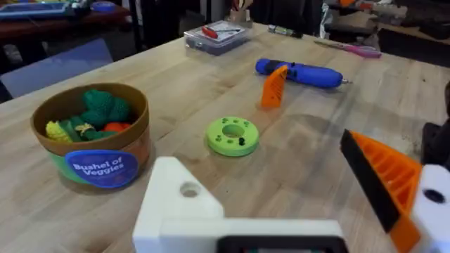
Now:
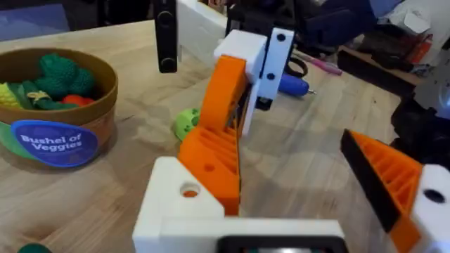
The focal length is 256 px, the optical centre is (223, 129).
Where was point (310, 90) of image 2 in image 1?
[344, 80]
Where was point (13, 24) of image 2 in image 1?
[66, 64]
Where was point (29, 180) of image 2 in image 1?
[86, 201]
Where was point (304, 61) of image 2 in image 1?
[337, 50]
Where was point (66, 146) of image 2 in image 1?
[110, 169]
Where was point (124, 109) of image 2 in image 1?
[159, 128]
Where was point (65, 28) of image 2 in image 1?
[108, 59]
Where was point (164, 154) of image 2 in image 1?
[199, 165]
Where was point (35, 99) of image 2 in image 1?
[82, 131]
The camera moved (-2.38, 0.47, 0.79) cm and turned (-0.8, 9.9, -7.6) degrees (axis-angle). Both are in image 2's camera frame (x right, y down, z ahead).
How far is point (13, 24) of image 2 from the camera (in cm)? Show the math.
In image 1: (66, 64)
Lens distortion: small
Without the rotation = (66, 64) rotated by (0.8, -9.9, 7.6) degrees = (9, 25)
Shift in x = 9 - 13 = -4 px, too small to triangulate
Estimated depth ≈ 124.3 cm
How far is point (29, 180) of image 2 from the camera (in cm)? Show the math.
In image 1: (86, 201)
Lens distortion: small
Without the rotation = (86, 201) rotated by (0.8, -9.9, 7.6) degrees = (14, 182)
Shift in x = 14 - 29 = -15 px
Pixels from centre = 14 - 223 = -209 px
Depth = (focal length · move right - pixels from centre · move ahead) / shift = (256 · (-2.38) - (-209) · 0.79) / (-15) = (-609.28 - (-165.11)) / (-15) = -444.17 / (-15) = 29.6 cm
